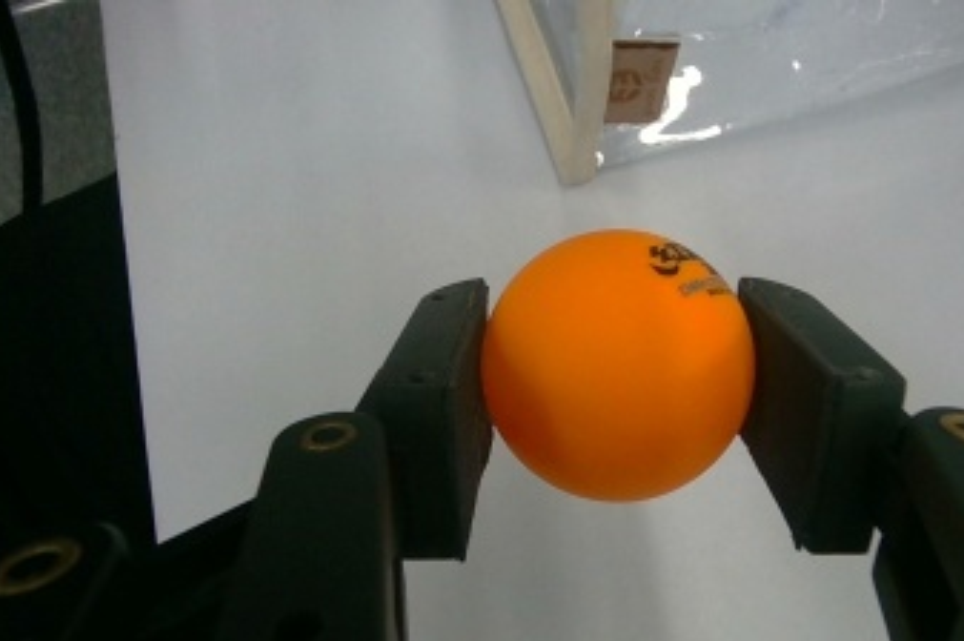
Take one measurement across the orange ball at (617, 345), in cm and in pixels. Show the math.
True size: about 4.3 cm
Endpoints: (617, 230), (617, 499)
Size in the image = 499 - 230 = 269 px
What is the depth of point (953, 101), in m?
0.203
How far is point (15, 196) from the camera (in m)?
1.001
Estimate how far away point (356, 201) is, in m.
0.217
